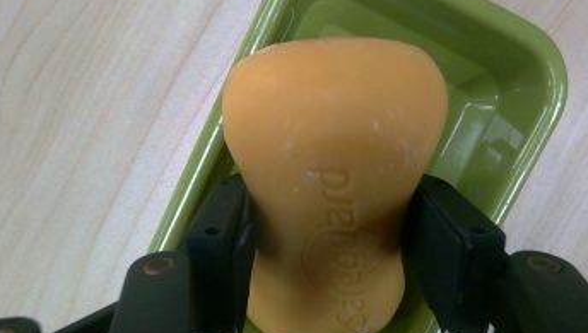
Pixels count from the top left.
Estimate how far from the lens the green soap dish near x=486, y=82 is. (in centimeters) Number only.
12.8

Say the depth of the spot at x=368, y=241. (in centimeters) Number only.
8.5

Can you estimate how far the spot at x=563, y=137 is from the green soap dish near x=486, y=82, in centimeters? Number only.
4.8

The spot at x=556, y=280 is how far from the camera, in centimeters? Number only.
6.3

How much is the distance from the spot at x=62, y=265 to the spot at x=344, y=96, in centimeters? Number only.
13.3

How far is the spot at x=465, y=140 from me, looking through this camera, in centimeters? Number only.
13.5

